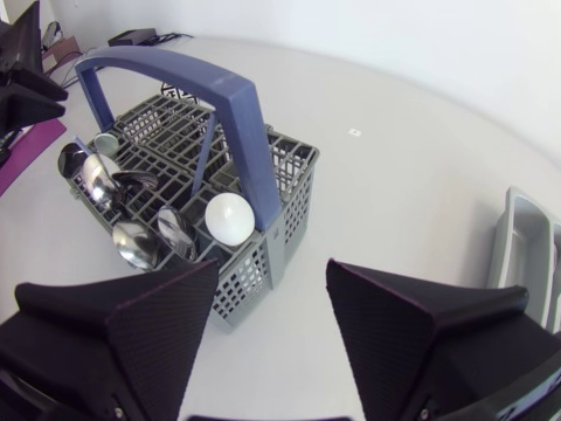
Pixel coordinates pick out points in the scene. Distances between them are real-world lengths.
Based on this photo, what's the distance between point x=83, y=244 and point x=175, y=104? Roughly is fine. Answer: About 23 cm.
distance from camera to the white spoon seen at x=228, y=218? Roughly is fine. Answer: About 14 cm.
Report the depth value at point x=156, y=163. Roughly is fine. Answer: It's roughly 20 cm from the lens.
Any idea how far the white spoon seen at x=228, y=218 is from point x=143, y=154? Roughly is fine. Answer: Close to 13 cm.
